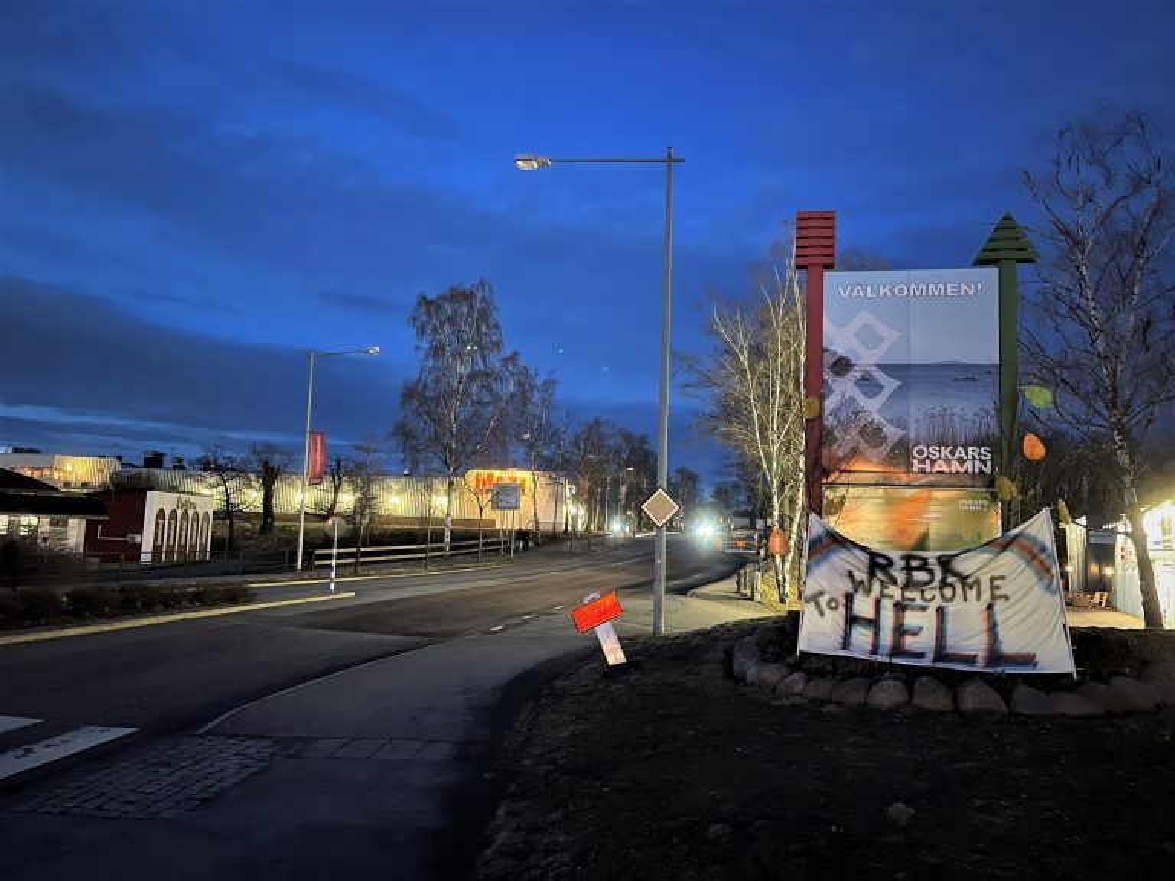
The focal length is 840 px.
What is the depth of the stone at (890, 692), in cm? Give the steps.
Opposite edges: (866, 696), (910, 696)
True size: about 36.3 cm
Size in pixels = 910 - 866 = 44 px
Depth = focal length * true size / size in pixels = 840 * 36.3 / 44 = 693.0 cm
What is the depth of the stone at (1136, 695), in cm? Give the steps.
Opposite edges: (1121, 676), (1150, 710)
True size: about 35.1 cm
Size in pixels = sqrt((1150 - 1121)^2 + (710 - 676)^2) = 45 px
Depth = focal length * true size / size in pixels = 840 * 35.1 / 45 = 655.2 cm
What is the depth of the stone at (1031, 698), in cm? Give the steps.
Opposite edges: (1010, 703), (1051, 703)
True size: about 32.7 cm
Size in pixels = 1051 - 1010 = 41 px
Depth = focal length * true size / size in pixels = 840 * 32.7 / 41 = 670.0 cm
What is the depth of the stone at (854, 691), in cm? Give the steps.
Opposite edges: (832, 691), (868, 691)
True size: about 30.8 cm
Size in pixels = 868 - 832 = 36 px
Depth = focal length * true size / size in pixels = 840 * 30.8 / 36 = 718.7 cm
